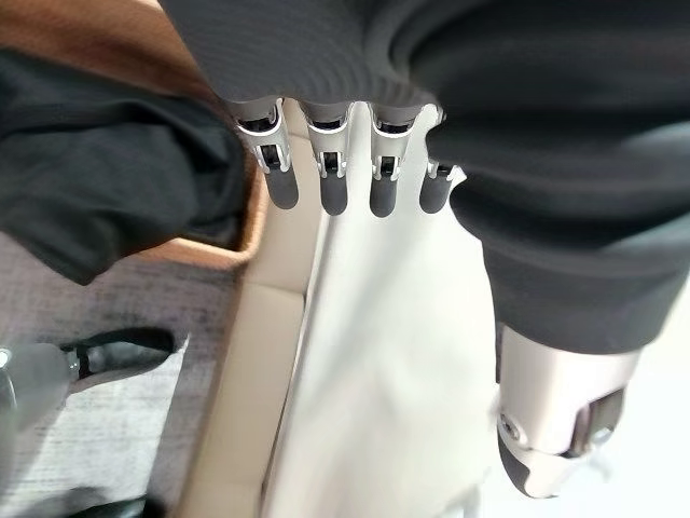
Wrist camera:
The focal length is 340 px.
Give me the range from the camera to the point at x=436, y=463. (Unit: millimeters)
Roughly 287mm
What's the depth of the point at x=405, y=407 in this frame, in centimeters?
Roughly 30.3cm
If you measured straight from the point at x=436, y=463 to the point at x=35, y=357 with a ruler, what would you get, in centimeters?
Roughly 44.0cm
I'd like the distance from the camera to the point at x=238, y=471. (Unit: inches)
Roughly 14.8in
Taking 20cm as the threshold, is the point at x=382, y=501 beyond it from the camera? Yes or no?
Yes
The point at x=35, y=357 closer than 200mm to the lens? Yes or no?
No
